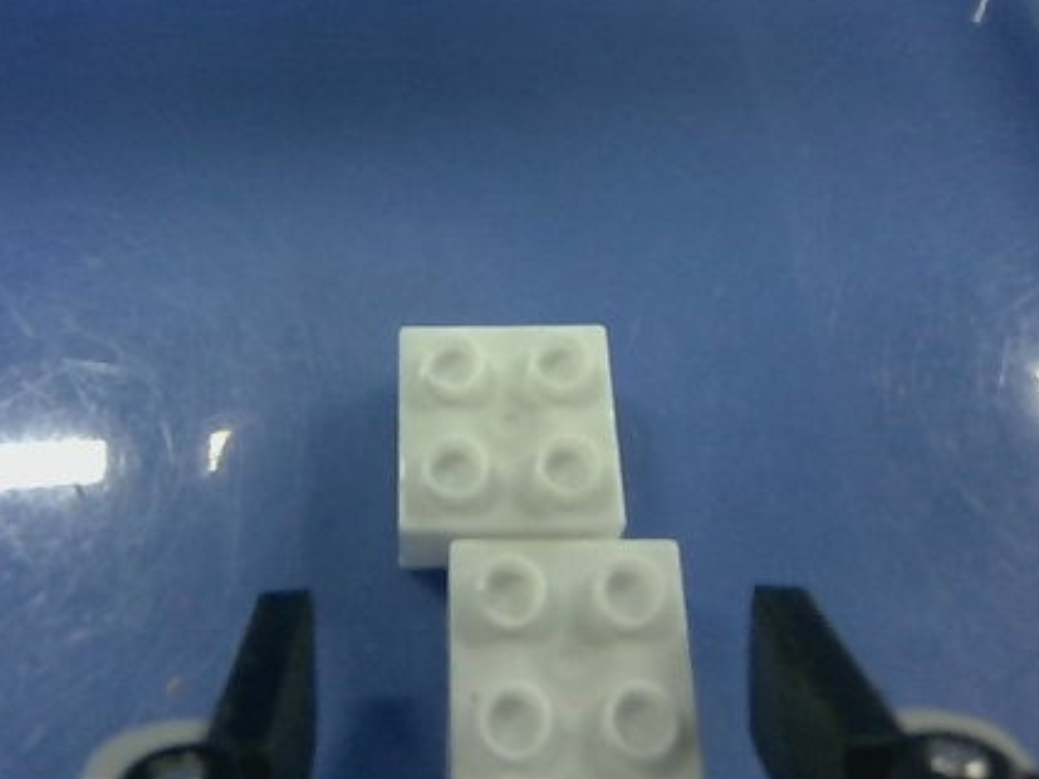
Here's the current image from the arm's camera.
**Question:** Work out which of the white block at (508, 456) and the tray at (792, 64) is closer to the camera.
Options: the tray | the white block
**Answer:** the white block

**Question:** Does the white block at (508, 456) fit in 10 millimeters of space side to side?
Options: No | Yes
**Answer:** No

